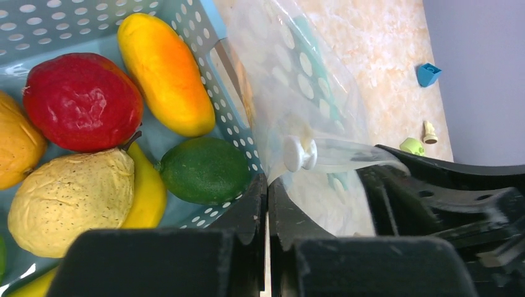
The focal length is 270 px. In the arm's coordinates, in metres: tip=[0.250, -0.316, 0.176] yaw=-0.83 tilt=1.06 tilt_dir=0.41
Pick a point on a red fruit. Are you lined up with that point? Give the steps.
Red fruit: pixel (82, 98)
Spot straight below the gripper: (211, 180)
Error right in the image ~ -0.094 m
Error up in the image ~ 0.055 m
Image right, in the arm's axes = (cos(yaw), sin(yaw)) = (cos(-0.83), sin(-0.83)) = (0.675, -0.738)
Image up, in the arm's axes = (-sin(yaw), cos(yaw)) = (0.738, 0.675)
Move = error right * image right + error up * image up = -0.094 * (0.675, -0.738) + 0.055 * (0.738, 0.675) = (-0.023, 0.106) m
New position = tip + move = (0.250, -0.316) + (-0.023, 0.106) = (0.227, -0.210) m
Length of the move = sqrt((-0.023)**2 + 0.106**2) = 0.108 m
Lined up (within 0.02 m)? 0.108 >= 0.02, so no
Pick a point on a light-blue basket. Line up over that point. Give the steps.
Light-blue basket: pixel (51, 28)
Spot straight below the gripper: (211, 180)
Error right in the image ~ -0.119 m
Error up in the image ~ 0.113 m
Image right, in the arm's axes = (cos(yaw), sin(yaw)) = (cos(-0.83), sin(-0.83)) = (0.675, -0.738)
Image up, in the arm's axes = (-sin(yaw), cos(yaw)) = (0.738, 0.675)
Move = error right * image right + error up * image up = -0.119 * (0.675, -0.738) + 0.113 * (0.738, 0.675) = (0.003, 0.164) m
New position = tip + move = (0.250, -0.316) + (0.003, 0.164) = (0.253, -0.152) m
Length of the move = sqrt(0.003**2 + 0.164**2) = 0.164 m
Lined up before the move (within 0.02 m)? 0.164 >= 0.02, so no
